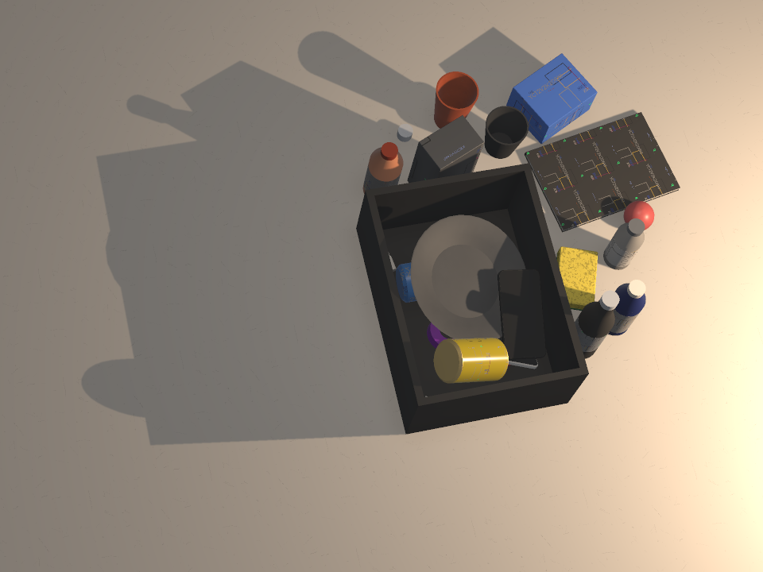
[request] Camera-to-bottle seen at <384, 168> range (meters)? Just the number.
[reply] 2.99
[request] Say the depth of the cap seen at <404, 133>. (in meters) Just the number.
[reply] 3.15
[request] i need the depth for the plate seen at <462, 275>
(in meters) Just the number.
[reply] 2.93
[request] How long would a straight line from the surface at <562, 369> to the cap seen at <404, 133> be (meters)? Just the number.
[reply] 0.55
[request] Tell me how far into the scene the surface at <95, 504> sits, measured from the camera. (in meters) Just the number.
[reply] 2.85
